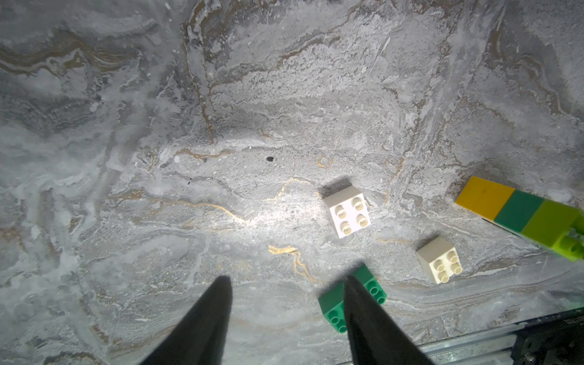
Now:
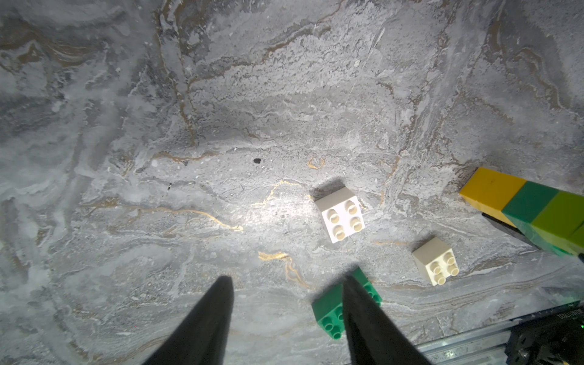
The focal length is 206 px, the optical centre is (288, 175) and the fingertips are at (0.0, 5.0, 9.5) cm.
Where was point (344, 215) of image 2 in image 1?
[351, 211]
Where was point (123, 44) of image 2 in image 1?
[154, 52]
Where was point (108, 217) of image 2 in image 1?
[133, 208]
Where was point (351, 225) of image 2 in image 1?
[357, 221]
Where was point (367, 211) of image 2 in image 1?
[373, 209]
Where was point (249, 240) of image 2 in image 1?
[260, 234]
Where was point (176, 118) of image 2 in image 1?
[198, 118]
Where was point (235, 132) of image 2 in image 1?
[250, 132]
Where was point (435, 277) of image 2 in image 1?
[439, 275]
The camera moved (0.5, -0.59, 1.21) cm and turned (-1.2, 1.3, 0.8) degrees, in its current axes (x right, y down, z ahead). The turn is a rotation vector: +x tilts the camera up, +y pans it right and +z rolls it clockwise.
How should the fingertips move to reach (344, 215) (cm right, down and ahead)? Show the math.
In image 1: (351, 211)
Lens distortion: small
Corrected for the turn = (351, 211) rotated by (1.2, -1.3, -0.8) degrees = (346, 206)
Shift in y = 206 - 215 = -9 px, too small to triangulate
Estimated depth ≈ 17.0 cm
Right of the camera ≈ 4.6 cm
Down from the camera ≈ 3.1 cm
Offset = (right, down, depth) - fingertips = (4.6, 3.1, 17.0) - (0.0, 5.0, 9.5) = (4.6, -1.9, 7.5) cm
If I closed now, would that point be between the fingertips? no
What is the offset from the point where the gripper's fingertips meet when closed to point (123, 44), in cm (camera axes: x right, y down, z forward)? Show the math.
In image 1: (154, 52)
Lens distortion: small
Corrected for the turn = (154, 52) rotated by (1.2, -1.3, -0.8) degrees = (144, 46)
Shift in x = 144 - 123 = 21 px
Pixels from centre = 144 - 288 = -144 px
Depth = (focal length · move right - pixels from centre · move ahead) / shift = (206 · 0.5 - (-144) · 1.21) / 21 = (103 - (-174.24)) / 21 = 277.24 / 21 = 13.2 cm
Right of the camera ≈ -10.7 cm
Down from the camera ≈ -7.9 cm
Offset = (right, down, depth) - fingertips = (-10.7, -7.9, 13.2) - (0.0, 5.0, 9.5) = (-10.7, -12.9, 3.7) cm
If I closed now, would that point be between the fingertips? no
